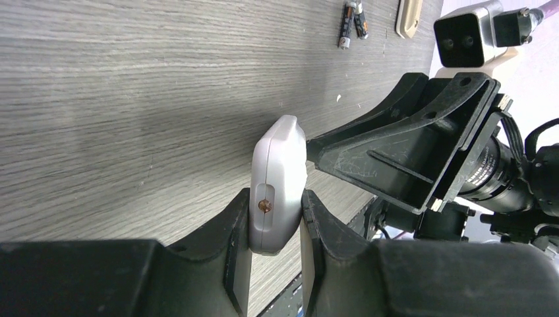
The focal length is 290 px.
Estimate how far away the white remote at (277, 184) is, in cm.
11.5
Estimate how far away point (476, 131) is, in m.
0.188
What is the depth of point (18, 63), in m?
0.096
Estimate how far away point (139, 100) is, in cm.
13.3
